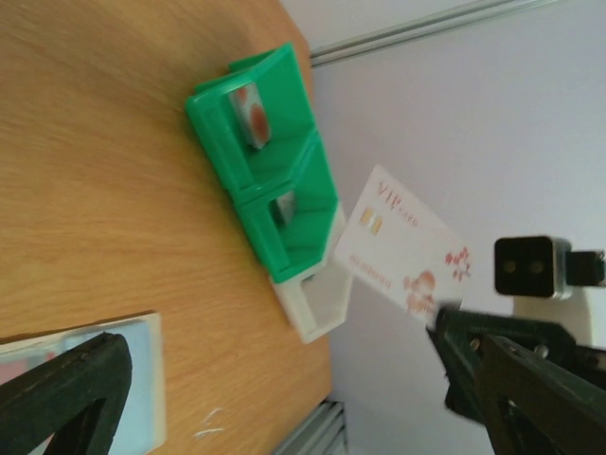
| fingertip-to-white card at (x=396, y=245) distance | 0.098 m |
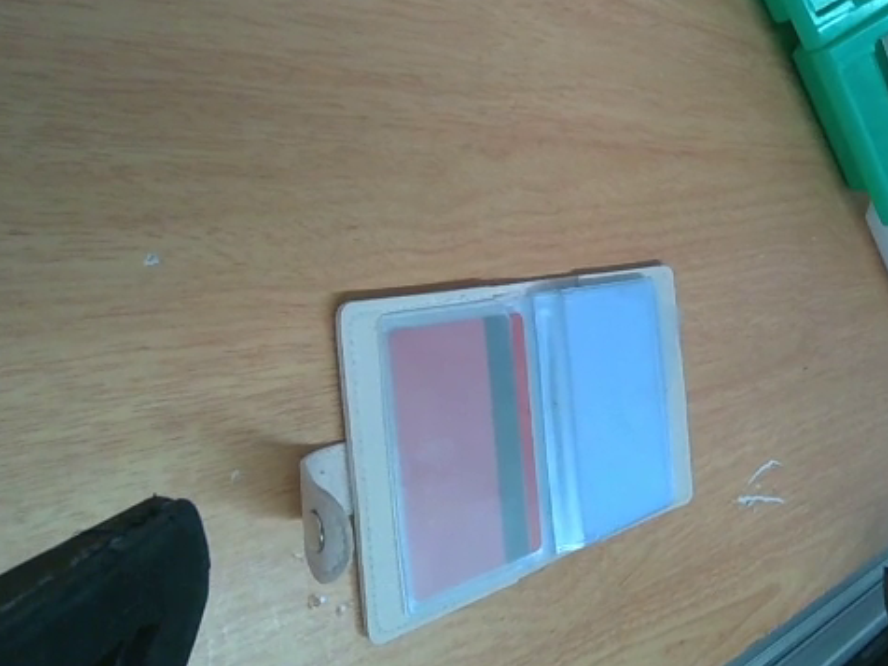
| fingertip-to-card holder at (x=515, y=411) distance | 0.158 m |
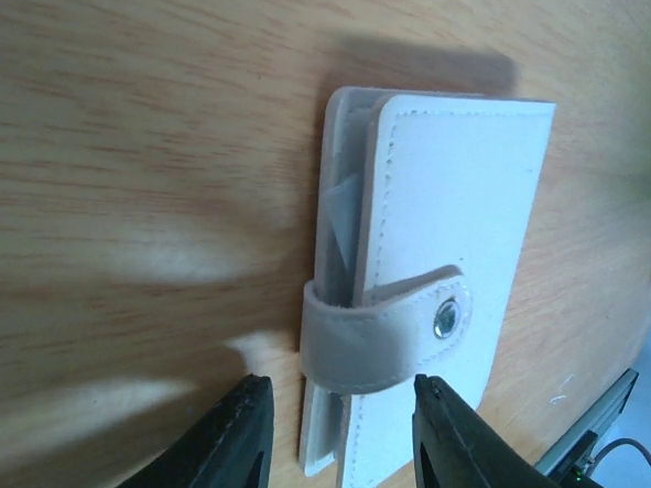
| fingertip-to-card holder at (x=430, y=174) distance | 0.052 m |
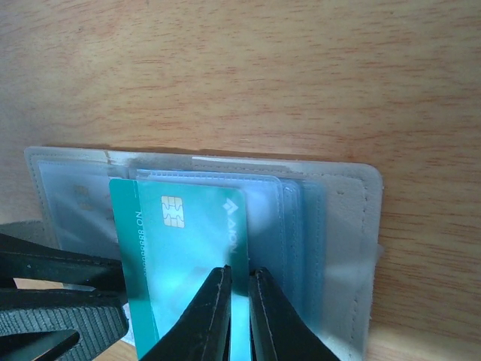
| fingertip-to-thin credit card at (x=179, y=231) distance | 0.027 m |
